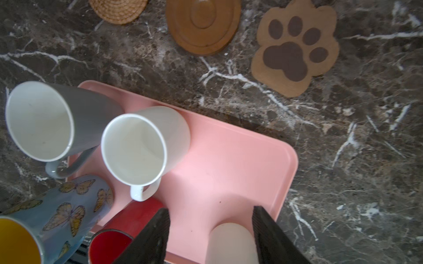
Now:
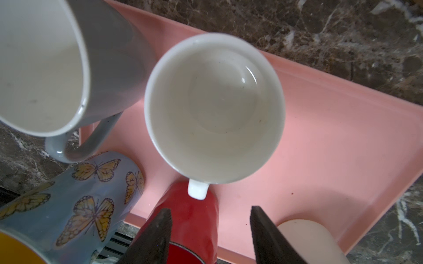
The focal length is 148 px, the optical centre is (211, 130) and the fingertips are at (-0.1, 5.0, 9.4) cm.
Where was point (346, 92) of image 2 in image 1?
[237, 131]
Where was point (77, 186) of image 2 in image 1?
[60, 196]
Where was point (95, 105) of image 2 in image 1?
[79, 143]
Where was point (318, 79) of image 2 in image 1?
[221, 124]
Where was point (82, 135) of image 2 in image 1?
[70, 161]
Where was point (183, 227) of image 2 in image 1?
[133, 225]
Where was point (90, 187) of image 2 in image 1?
[70, 198]
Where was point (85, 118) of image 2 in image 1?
[71, 152]
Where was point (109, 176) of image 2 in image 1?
[84, 191]
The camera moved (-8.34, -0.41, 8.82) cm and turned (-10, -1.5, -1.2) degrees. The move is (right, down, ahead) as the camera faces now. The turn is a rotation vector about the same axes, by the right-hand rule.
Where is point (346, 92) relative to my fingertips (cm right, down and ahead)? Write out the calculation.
In image 1: (237, 131)
Lens distortion: small
Corrected for the turn = (237, 131) rotated by (10, 1.5, 1.2) degrees = (242, 105)
Disparity in x = 242 − 346 = -104 px
Pixels from centre = 242 − 211 = 31 px
Depth = (focal length × move right − pixels from centre × move ahead) / disparity = (148 × (-8.34) − 31 × 8.82) / (-104) = (-1234.32 − 273.42) / (-104) = -1507.74 / (-104) = 14.5 cm
Right of the camera = (x − centre x) × depth / focal length = (346 − 211) × 14.5 / 148 = 13.2 cm
Down from the camera = (y − centre y) × depth / focal length = (92 − 130) × 14.5 / 148 = -3.7 cm
Offset = (right, down, depth) − fingertips = (13.2, -3.7, 14.5) − (-0.1, 5.0, 9.4) = (13.3, -8.7, 5.1) cm
Between the fingers? no
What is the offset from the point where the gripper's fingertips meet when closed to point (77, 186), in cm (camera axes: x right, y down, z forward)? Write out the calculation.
In image 1: (60, 196)
Lens distortion: small, but non-square pixels can throw off triangulation
Estimated depth ≈ 14.0 cm
Right of the camera ≈ -12.7 cm
Down from the camera ≈ 5.0 cm
Offset = (right, down, depth) − fingertips = (-12.7, 5.0, 14.0) − (-0.1, 5.0, 9.4) = (-12.6, 0.0, 4.6) cm
Between the fingers? no
